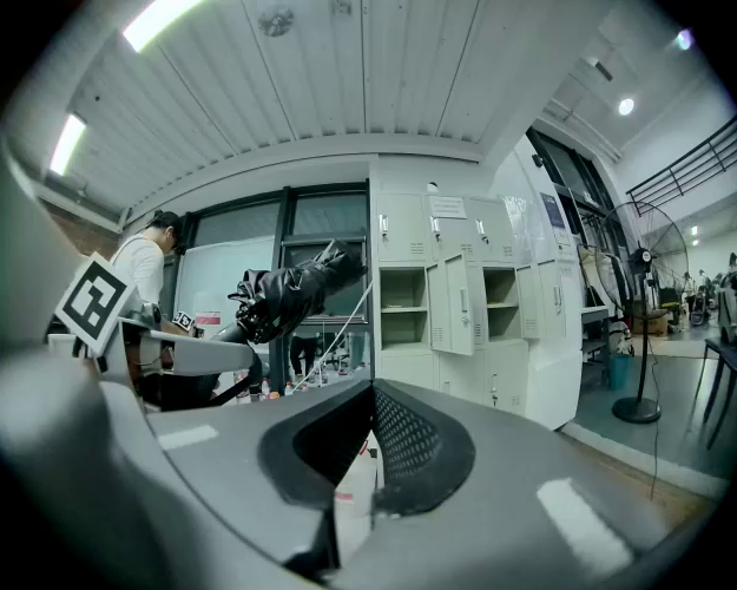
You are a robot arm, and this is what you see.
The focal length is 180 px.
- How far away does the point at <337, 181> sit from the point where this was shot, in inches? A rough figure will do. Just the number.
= 69
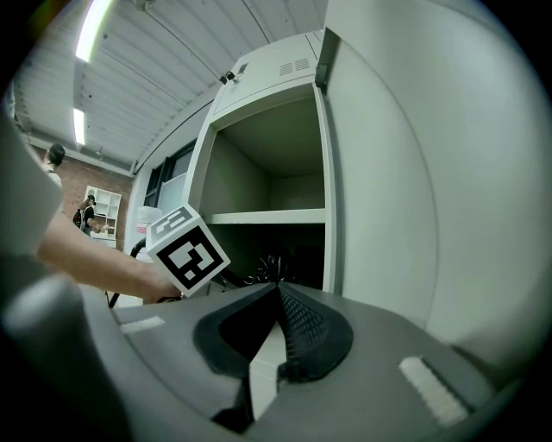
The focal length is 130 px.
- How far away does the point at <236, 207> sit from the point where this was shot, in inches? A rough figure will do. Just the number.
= 14
